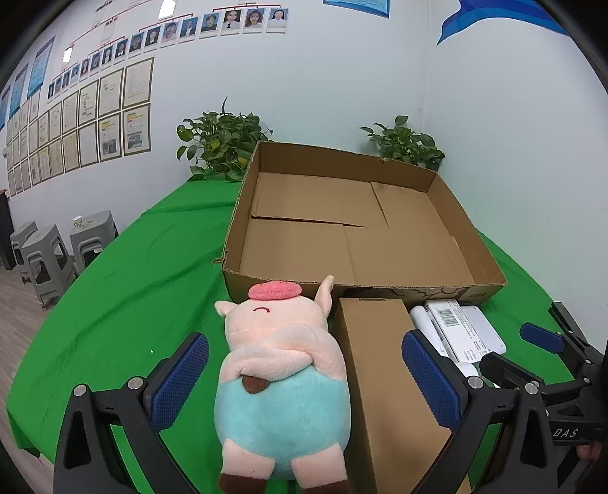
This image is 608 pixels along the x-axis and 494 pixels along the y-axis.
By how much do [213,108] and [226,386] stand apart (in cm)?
164.1

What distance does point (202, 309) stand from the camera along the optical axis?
0.348 meters

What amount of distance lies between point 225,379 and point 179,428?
0.142 m

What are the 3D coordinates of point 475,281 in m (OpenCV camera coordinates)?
(0.360, 0.039, 0.392)

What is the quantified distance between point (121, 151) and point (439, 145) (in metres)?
2.425

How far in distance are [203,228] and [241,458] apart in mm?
577

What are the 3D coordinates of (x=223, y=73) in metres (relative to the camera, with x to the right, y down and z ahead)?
(-0.515, -1.229, 1.075)

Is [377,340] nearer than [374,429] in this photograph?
No

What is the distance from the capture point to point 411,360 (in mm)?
100

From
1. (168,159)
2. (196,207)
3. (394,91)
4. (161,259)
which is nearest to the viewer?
(161,259)

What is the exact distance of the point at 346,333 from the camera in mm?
227

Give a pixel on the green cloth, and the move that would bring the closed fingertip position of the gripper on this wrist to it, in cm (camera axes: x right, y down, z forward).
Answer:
(144, 289), offset (-29.7, 1.5, 23.6)

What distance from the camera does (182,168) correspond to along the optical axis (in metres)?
1.463

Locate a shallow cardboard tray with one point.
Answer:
(448,212)

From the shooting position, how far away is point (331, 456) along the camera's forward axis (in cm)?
10.6

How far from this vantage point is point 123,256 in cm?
44.5

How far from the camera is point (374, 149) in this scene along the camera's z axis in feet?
4.229

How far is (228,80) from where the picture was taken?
3.629 ft

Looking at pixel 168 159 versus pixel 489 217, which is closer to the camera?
pixel 489 217
